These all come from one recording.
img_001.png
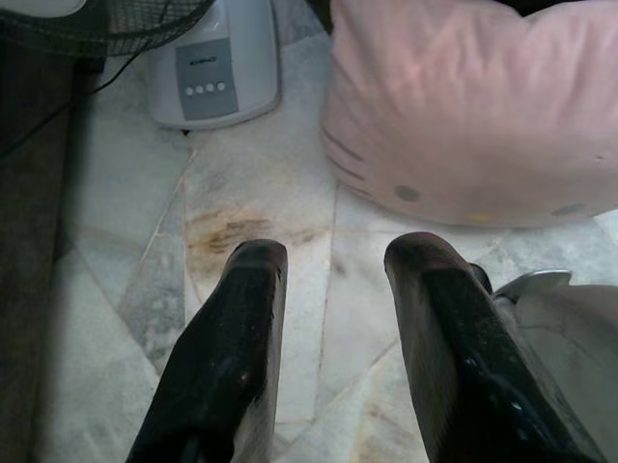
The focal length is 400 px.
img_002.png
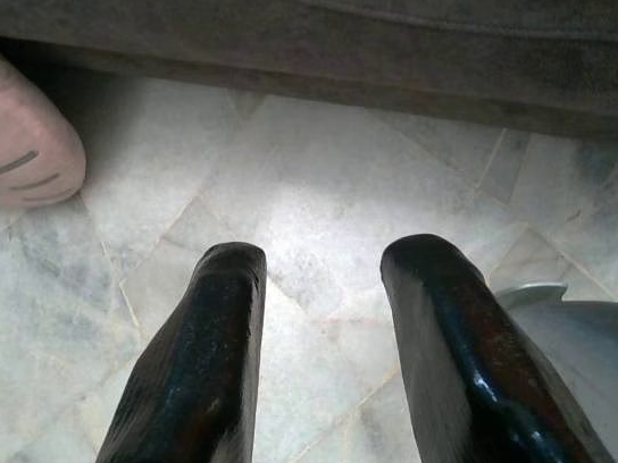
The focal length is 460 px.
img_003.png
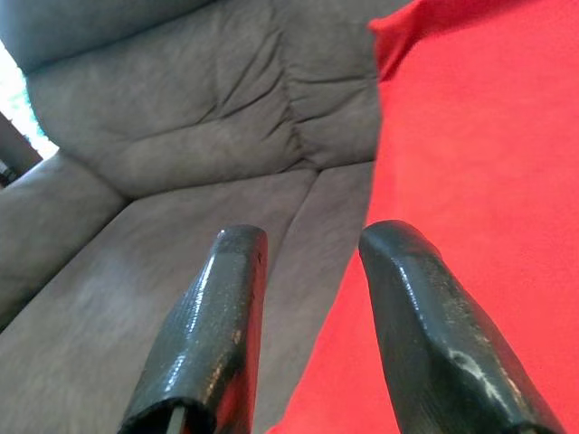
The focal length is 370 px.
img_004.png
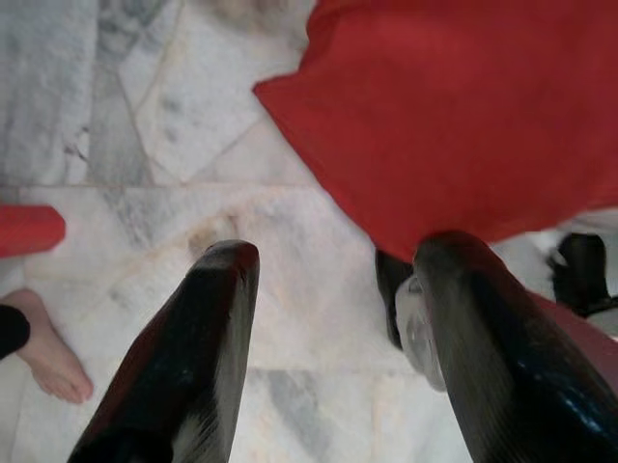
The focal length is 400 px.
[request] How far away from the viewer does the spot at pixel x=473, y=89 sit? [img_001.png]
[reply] around 0.349 meters
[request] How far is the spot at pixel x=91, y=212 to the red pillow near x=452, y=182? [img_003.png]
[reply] around 0.766 meters
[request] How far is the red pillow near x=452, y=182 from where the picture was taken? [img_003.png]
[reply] around 0.299 meters
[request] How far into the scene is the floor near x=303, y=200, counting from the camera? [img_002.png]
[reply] around 0.649 meters
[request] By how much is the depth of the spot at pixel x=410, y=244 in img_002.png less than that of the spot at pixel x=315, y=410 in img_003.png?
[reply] 0.150 meters
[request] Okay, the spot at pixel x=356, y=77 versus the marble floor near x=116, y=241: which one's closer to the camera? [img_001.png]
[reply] the spot at pixel x=356, y=77
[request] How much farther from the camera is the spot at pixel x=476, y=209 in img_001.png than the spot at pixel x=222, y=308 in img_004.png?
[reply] 0.444 meters
